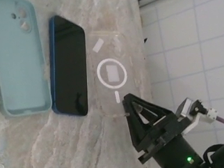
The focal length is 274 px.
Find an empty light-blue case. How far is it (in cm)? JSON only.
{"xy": [18, 53], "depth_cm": 34.1}
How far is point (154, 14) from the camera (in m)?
0.733
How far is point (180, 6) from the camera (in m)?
0.693
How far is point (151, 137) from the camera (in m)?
0.392
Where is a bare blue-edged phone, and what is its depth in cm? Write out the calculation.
Location: (69, 65)
Edge pixels: (66, 20), (70, 114)
Apparent size = sqrt((70 - 66)^2 + (114 - 20)^2) = 94 px
Real size: about 14.6 cm
Distance from the camera = focal length * real size / apparent size = 274 * 14.6 / 94 = 42.6 cm
